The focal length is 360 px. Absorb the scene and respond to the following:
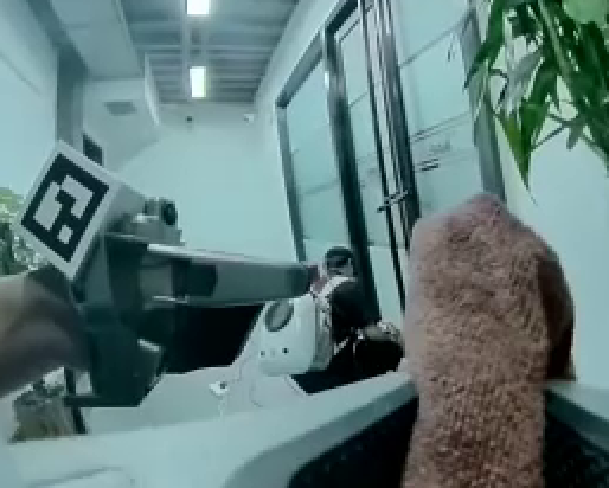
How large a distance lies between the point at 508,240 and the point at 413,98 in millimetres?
1973

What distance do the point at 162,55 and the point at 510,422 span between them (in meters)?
5.009

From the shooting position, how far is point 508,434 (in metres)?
0.062

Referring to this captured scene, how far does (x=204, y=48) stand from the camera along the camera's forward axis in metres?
4.167

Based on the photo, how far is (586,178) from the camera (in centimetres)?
80.9

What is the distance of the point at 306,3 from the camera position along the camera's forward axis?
307.5 centimetres

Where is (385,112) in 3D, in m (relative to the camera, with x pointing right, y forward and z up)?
(0.445, 2.058, 0.794)

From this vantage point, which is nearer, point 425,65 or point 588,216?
point 588,216

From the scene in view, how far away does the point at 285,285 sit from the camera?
238 millimetres

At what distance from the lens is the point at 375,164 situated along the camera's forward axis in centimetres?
236.4

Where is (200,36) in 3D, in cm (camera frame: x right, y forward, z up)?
(-132.1, 389.0, 220.7)

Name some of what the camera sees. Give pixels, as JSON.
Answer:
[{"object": "reddish-brown cloth", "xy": [468, 465]}]

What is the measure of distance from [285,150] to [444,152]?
295.1 cm

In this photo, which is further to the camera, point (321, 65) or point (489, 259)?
point (321, 65)

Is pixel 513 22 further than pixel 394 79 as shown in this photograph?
No

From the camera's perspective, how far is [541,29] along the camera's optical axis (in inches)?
17.13

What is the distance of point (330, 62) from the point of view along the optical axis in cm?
268.0

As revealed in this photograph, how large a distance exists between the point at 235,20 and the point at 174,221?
13.540 feet
